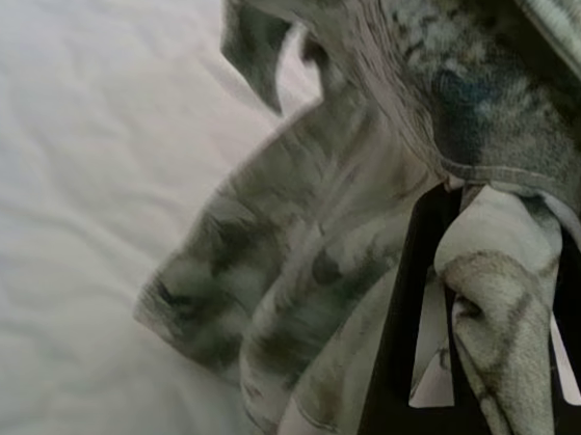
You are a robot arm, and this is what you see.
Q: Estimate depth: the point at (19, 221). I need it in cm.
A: About 51.3 cm.
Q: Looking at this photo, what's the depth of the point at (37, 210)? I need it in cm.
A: Its depth is about 52.2 cm.
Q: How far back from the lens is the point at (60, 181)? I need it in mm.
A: I'd estimate 538 mm.
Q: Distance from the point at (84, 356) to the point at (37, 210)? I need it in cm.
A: Looks like 11.7 cm.
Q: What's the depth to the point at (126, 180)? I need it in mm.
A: I'd estimate 554 mm.
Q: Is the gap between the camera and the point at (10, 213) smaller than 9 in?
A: no
